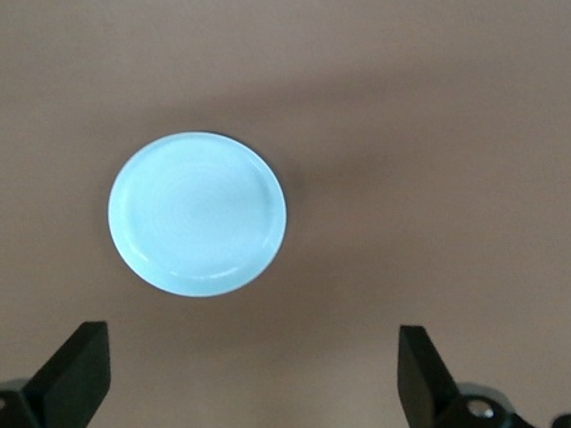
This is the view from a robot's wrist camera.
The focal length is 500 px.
From where the picture was taken, the plate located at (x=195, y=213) is about 53.4 cm away.
To line up with the plate, the gripper must shift left.
